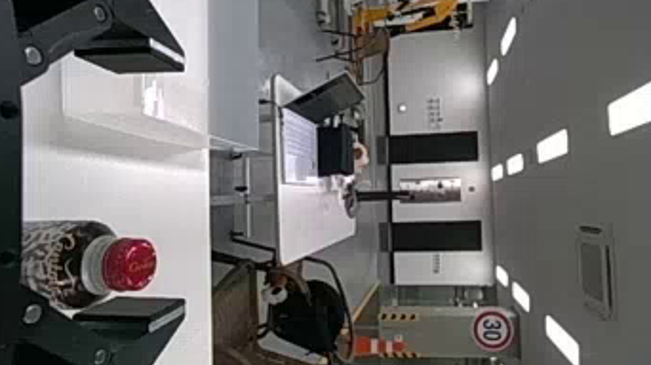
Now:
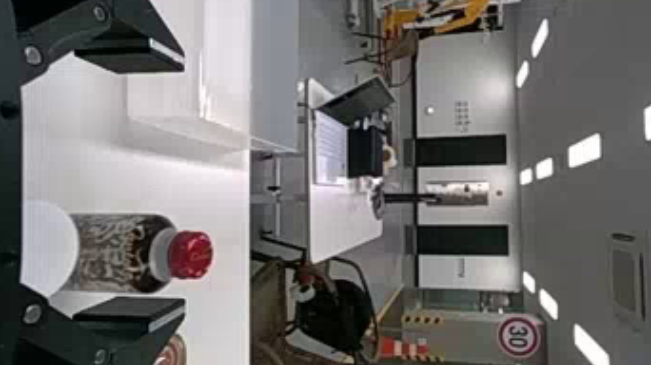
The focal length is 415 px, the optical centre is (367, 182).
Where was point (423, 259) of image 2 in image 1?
[398, 256]
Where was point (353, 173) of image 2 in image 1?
[323, 172]
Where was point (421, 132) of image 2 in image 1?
[394, 129]
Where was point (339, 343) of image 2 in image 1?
[314, 344]
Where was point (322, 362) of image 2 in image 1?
[295, 364]
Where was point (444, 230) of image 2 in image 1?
[418, 227]
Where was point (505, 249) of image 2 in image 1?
[478, 245]
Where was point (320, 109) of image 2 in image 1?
[288, 107]
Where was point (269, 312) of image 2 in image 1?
[239, 316]
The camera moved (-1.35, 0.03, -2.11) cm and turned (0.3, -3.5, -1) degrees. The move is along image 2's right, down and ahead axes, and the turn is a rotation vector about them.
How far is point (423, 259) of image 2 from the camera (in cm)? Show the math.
Same point in image 1: (398, 256)
Lens distortion: small
With the camera's turn undone = (398, 256) rotated by (-0.3, 3.5, 1) degrees = (422, 259)
Shift in x = 422 - 423 = -1 px, too small to triangulate
Depth: about 699.0 cm
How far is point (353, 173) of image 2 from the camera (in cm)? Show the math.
Same point in image 1: (323, 172)
Lens distortion: small
With the camera's turn undone = (323, 172) rotated by (-0.3, 3.5, 1) degrees = (349, 174)
Shift in x = 349 - 353 = -4 px, too small to triangulate
Depth: about 165.5 cm
